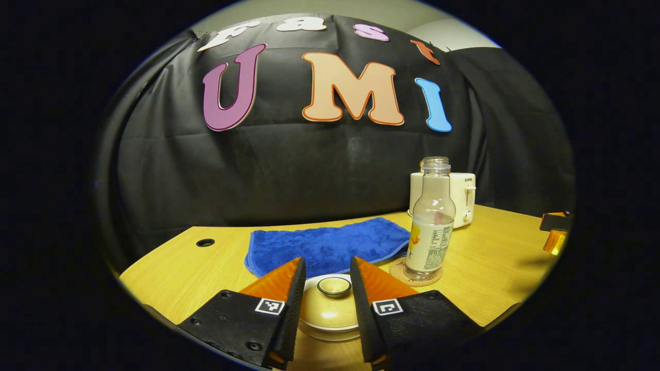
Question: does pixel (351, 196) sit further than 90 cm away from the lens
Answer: No

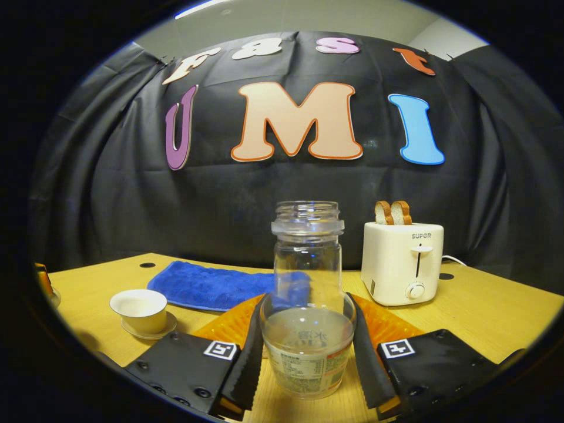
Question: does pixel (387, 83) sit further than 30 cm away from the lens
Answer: Yes

